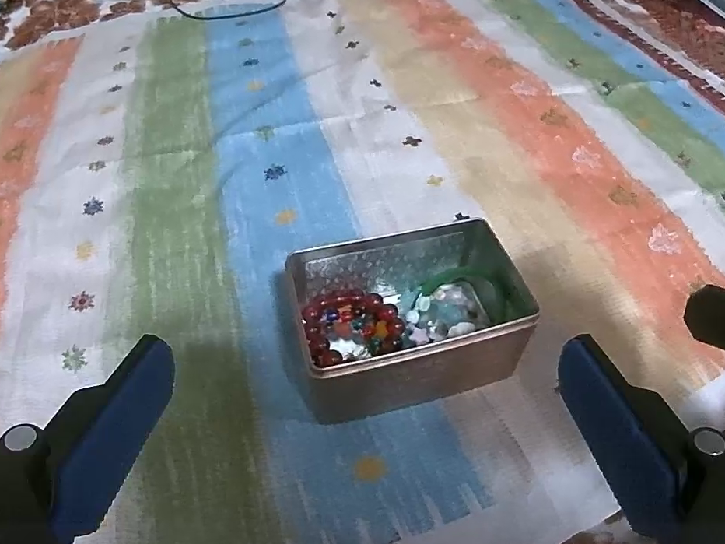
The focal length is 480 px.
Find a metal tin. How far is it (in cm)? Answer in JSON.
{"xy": [389, 265], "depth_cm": 33.4}
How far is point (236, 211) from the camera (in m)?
0.416
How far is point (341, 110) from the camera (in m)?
0.524
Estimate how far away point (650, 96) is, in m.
0.601
